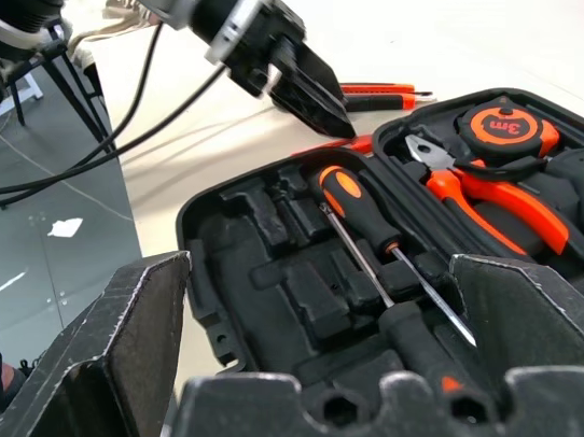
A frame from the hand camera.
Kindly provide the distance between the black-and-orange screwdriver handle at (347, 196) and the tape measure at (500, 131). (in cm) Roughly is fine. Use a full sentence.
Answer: The distance from the black-and-orange screwdriver handle at (347, 196) to the tape measure at (500, 131) is 12 centimeters.
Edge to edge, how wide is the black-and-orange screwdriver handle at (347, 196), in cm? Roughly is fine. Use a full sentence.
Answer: Measured across, the black-and-orange screwdriver handle at (347, 196) comes to 2 centimeters.
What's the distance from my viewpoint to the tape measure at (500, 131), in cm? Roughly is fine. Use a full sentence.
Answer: Looking through the camera, the tape measure at (500, 131) is about 29 centimeters away.
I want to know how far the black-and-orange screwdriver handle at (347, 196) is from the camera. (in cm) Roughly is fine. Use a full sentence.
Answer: The camera is separated from the black-and-orange screwdriver handle at (347, 196) by 28 centimeters.
